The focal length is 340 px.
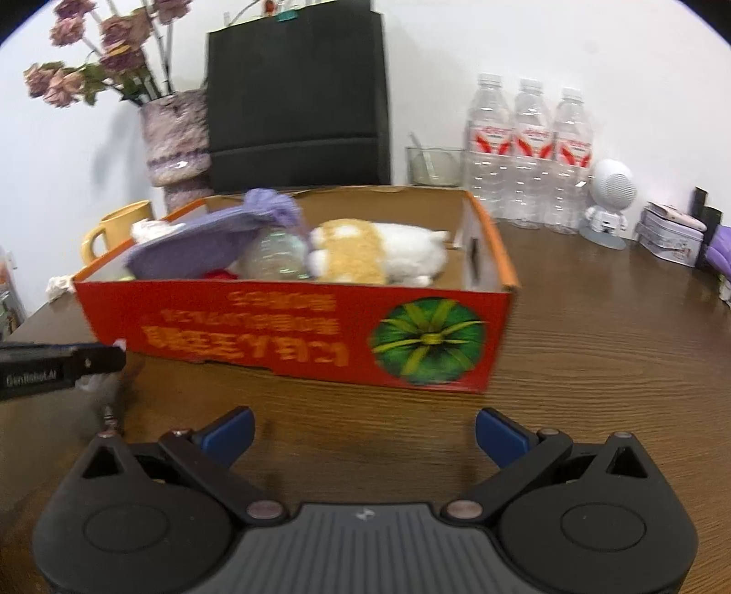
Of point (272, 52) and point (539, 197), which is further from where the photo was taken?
point (539, 197)

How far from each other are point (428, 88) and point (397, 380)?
446 mm

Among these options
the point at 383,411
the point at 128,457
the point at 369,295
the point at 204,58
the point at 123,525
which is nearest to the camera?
the point at 123,525

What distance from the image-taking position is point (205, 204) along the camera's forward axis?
1.260 ft

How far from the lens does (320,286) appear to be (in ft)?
0.536

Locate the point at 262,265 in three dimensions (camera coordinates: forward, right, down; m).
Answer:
(0.254, -0.081, -0.050)

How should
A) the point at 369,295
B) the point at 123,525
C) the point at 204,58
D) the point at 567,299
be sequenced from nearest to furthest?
1. the point at 123,525
2. the point at 369,295
3. the point at 567,299
4. the point at 204,58

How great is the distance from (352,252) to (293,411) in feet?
0.389

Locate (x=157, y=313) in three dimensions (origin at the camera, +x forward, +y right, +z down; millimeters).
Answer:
(198, -140, -10)

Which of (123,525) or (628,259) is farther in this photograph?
(628,259)

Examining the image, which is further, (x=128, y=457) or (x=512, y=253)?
(x=512, y=253)

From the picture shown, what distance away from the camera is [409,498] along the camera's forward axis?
0.143 m

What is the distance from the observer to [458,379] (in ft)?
0.608

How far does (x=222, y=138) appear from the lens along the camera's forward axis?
0.398 metres

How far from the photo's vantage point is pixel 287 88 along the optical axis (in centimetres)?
34.8

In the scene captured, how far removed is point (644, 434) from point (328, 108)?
17.70 inches

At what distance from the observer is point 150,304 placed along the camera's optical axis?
0.194 m

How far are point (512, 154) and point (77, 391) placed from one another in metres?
0.559

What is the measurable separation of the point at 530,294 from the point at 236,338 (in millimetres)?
252

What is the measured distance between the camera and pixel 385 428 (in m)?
0.178

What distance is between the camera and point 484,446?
0.123 metres

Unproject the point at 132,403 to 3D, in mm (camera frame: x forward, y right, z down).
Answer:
(192, -162, 52)

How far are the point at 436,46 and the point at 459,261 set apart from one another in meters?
0.345
